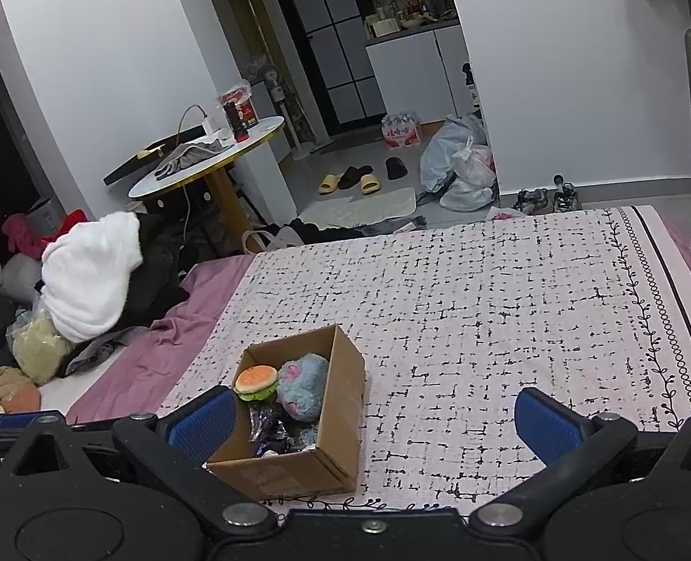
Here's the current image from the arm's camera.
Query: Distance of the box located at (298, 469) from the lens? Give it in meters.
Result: 0.43 m
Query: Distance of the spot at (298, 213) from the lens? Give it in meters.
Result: 2.47 m
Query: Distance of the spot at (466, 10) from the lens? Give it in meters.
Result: 1.34 m
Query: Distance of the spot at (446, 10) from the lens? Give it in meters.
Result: 2.53 m
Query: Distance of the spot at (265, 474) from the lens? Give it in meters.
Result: 0.44 m
